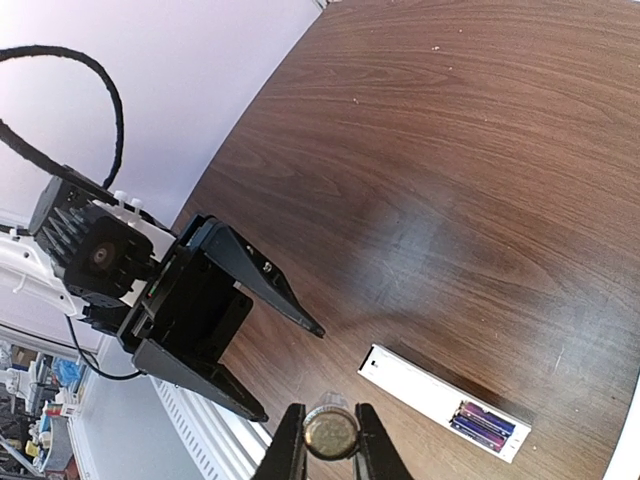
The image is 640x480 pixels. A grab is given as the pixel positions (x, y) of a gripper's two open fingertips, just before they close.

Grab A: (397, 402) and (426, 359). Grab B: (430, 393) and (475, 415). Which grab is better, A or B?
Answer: A

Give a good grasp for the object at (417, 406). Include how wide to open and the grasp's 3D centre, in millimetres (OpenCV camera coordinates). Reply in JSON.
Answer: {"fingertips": [[427, 426], [459, 372]], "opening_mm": 52, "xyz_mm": [96, 132, 243]}

